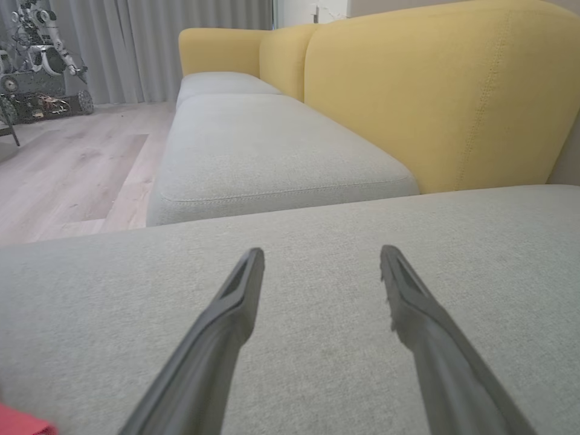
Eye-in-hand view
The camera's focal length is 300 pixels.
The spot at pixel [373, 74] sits 0.849 m from the camera.
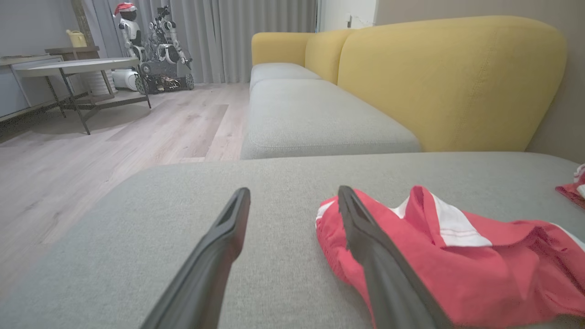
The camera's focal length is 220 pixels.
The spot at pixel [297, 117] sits 0.749 m from the camera.
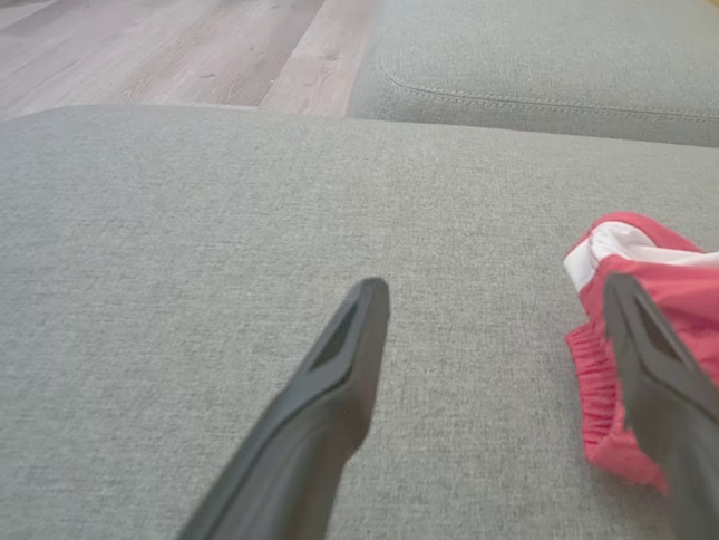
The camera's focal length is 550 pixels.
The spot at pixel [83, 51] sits 1.452 m from the camera.
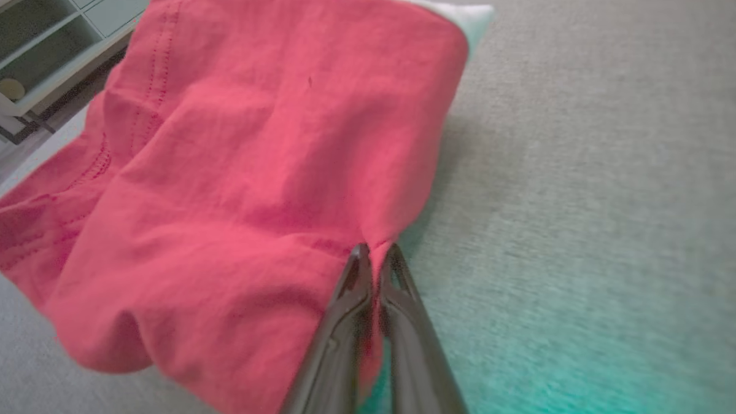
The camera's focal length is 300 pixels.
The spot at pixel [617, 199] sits 0.095 m from the camera.
